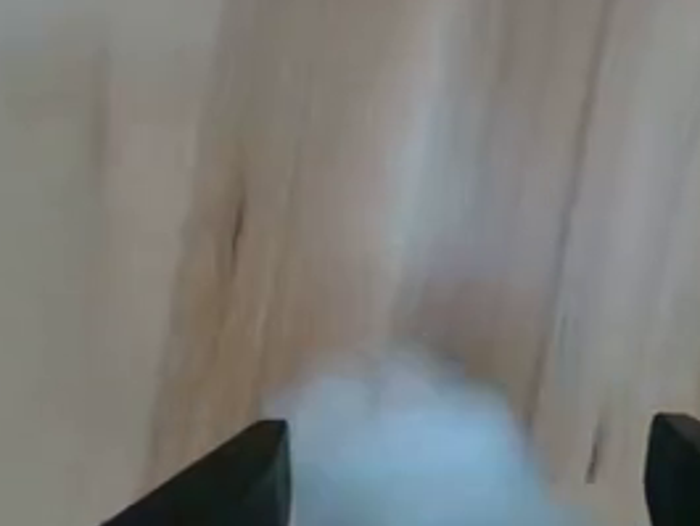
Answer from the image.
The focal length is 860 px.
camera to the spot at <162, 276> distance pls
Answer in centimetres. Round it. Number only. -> 17
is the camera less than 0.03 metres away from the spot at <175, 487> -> No
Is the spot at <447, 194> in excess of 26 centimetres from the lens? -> No
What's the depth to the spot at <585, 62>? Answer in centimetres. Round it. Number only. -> 18
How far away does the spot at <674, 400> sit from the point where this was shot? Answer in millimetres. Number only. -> 184
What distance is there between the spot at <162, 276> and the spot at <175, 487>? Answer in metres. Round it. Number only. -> 0.09
